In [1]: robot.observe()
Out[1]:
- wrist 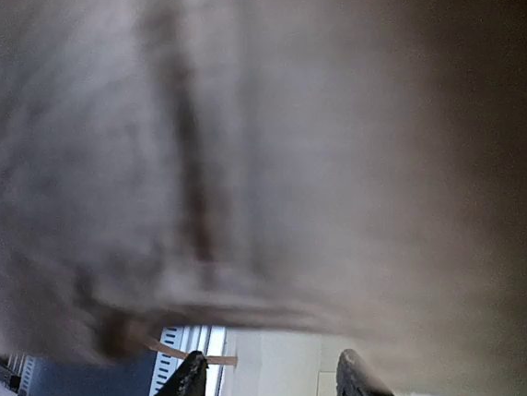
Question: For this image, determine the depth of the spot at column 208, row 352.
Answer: Approximately 41.1 centimeters.

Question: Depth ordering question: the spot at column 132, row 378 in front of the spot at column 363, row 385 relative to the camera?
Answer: Nope.

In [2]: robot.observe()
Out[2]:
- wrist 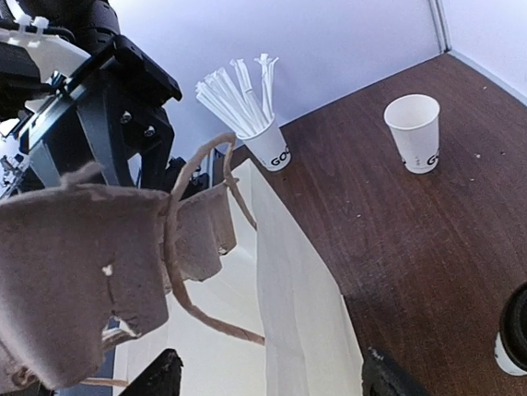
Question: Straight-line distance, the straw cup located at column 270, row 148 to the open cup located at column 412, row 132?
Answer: Approximately 29.3 centimeters.

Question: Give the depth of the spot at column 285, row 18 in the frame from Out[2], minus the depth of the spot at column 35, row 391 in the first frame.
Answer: 21.4 centimeters.

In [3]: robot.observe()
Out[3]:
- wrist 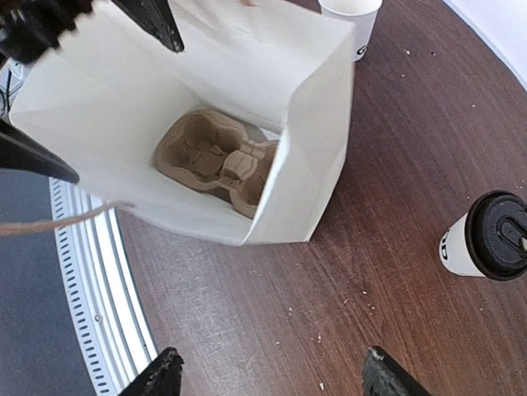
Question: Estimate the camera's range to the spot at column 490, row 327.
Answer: Approximately 30.4 centimeters.

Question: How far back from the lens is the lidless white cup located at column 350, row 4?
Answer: Approximately 37.4 centimeters.

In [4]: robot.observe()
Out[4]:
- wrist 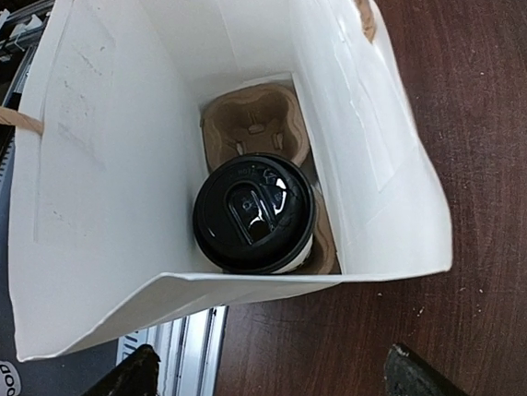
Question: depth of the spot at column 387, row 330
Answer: Approximately 28.4 centimeters.

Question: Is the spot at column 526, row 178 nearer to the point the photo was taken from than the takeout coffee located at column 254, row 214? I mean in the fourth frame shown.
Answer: Nope.

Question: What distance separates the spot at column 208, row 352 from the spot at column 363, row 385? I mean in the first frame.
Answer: Approximately 39.9 centimeters.

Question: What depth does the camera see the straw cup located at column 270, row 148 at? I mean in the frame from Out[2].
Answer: Approximately 62.9 centimeters.

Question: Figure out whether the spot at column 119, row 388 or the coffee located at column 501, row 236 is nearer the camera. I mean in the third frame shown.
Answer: The coffee located at column 501, row 236.

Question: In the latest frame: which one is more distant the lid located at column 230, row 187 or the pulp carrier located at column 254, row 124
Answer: The pulp carrier.

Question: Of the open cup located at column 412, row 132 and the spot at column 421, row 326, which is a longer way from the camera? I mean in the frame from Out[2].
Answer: The open cup located at column 412, row 132.

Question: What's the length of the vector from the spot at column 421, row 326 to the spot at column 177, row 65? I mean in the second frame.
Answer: Approximately 73.3 centimeters.

